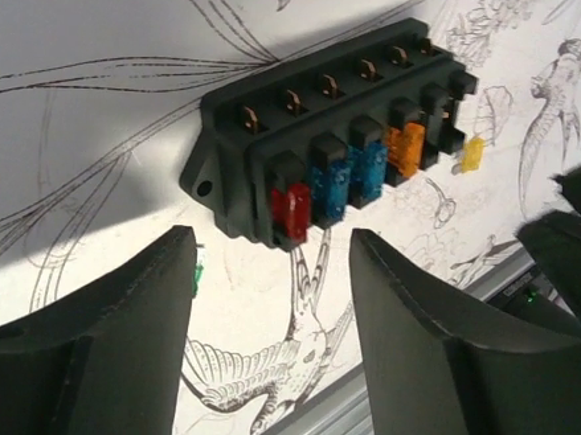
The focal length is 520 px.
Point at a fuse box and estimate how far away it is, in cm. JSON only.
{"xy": [305, 139], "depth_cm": 14.5}
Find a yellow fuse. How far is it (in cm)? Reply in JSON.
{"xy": [475, 156], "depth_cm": 28.0}
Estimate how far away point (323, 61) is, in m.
0.16
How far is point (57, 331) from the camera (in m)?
0.07
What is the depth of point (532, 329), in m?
0.07
